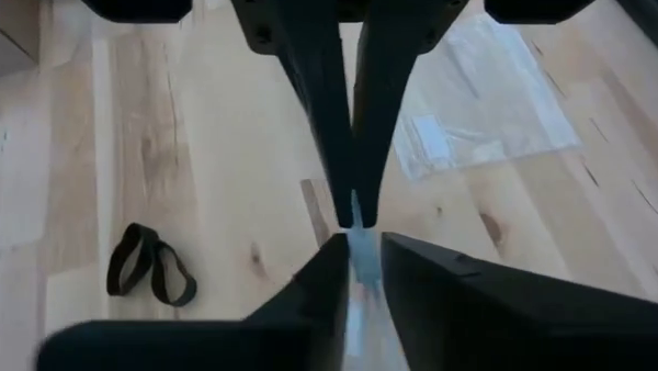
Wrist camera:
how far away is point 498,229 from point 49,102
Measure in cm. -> Estimated: 43.8 cm.
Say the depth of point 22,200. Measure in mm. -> It's roughly 314 mm from the lens.
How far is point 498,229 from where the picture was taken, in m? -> Around 0.277 m.
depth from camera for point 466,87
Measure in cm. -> 32.9 cm from the camera.
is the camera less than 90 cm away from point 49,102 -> yes
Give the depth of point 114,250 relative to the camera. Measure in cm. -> The depth is 27.2 cm.
